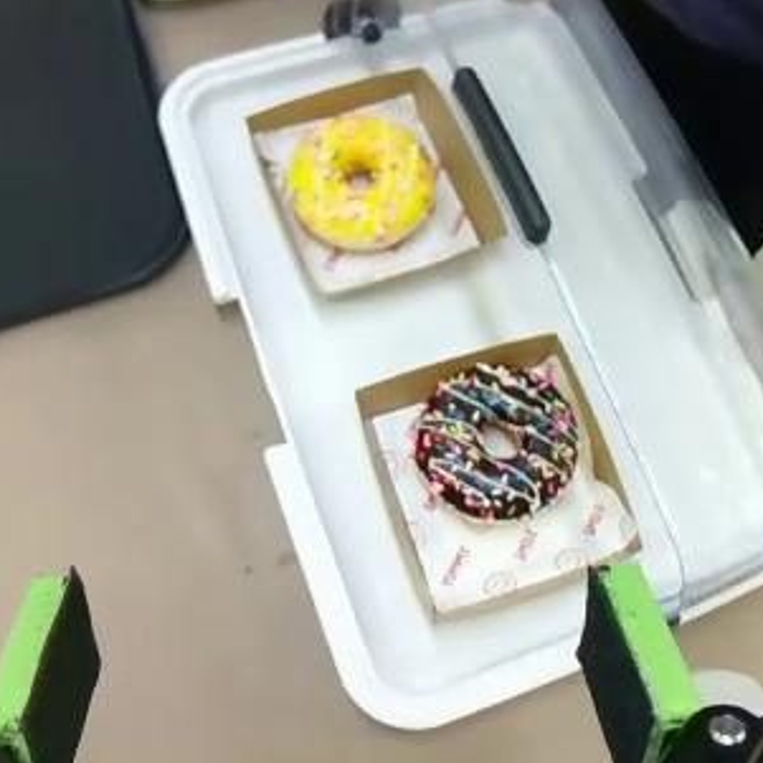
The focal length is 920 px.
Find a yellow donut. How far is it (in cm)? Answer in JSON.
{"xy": [358, 173], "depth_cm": 59.0}
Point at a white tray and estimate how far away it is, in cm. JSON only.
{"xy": [731, 515], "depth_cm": 52.7}
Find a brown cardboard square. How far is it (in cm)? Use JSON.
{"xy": [313, 102], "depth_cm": 60.5}
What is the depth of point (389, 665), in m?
0.476
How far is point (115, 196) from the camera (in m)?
0.596
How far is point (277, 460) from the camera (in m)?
0.504
